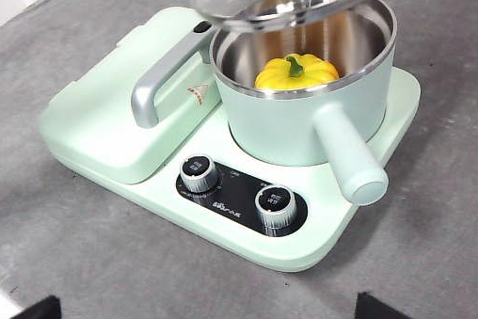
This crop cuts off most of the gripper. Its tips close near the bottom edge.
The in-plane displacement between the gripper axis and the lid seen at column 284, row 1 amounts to 7.2 centimetres to the right and 10.7 centimetres up.
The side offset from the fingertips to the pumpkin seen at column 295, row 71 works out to 8.0 centimetres to the right.
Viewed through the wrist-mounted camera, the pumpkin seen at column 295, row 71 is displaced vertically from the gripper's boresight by 4.6 centimetres up.
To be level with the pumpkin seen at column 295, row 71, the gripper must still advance 30.2 centimetres.
